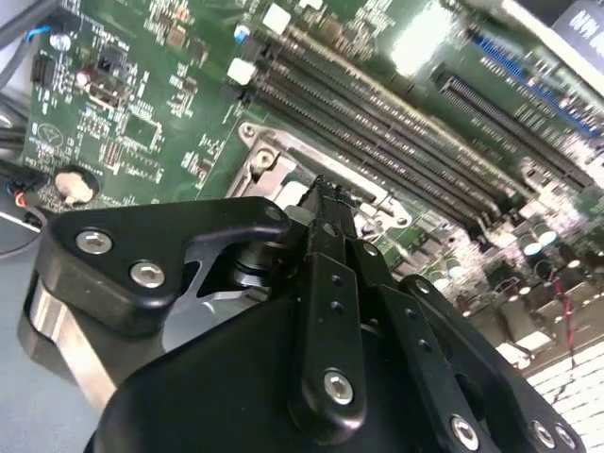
Measured from the camera, pixel column 79, row 42 is 16 centimetres away.
Along the camera's viewing axis, pixel column 521, row 67 is 15 centimetres out.
In the depth comparison of pixel column 481, row 384 and pixel column 584, row 415, the closer one is pixel column 481, row 384.
Along the camera's viewing axis, pixel column 398, row 137 is 17 centimetres out.
The distance of pixel column 398, row 137 from pixel column 355, row 55 is about 4 centimetres.
Seen from the camera, pixel column 309, row 84 lies at a depth of 16 centimetres.
The distance from the camera to pixel column 355, row 55 is 15 centimetres.
